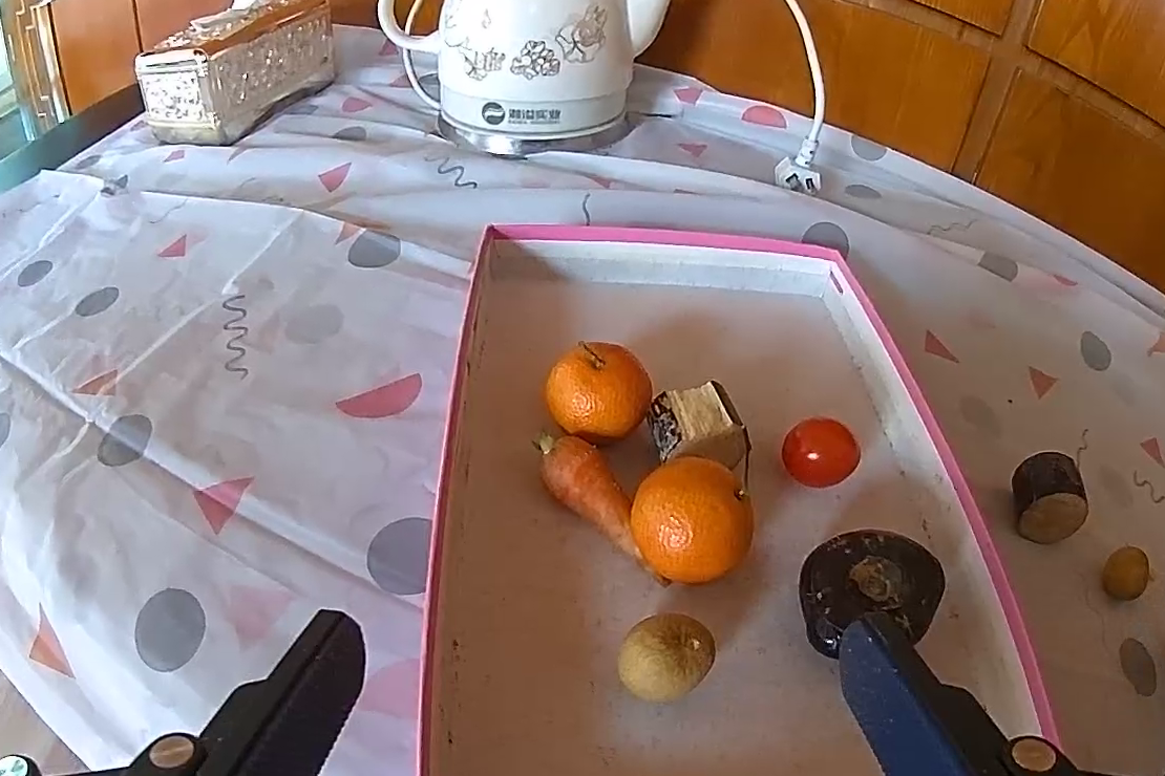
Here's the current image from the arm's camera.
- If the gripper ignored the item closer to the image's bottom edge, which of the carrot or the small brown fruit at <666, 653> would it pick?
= the carrot
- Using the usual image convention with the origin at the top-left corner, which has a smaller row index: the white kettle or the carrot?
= the white kettle
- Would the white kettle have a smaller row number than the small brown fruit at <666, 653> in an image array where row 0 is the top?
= yes
